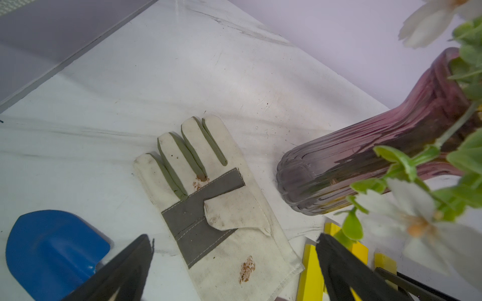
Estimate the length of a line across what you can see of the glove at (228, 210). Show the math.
Physical span ≈ 13.6 cm
Opposite edges: (175, 240), (262, 192)
Span in pixels = √((262 - 175)² + (240 - 192)²) = 99 px
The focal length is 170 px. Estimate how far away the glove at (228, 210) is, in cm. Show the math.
Distance from the camera = focal length · physical span / span in pixels = 170 · 13.6 / 99 = 23.4 cm
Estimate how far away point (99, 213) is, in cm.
20.3
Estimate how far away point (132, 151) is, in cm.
23.8
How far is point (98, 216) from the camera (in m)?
0.20
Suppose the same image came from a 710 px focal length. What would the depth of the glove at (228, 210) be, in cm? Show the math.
Distance from the camera = focal length · physical span / span in pixels = 710 · 13.6 / 99 = 97.5 cm
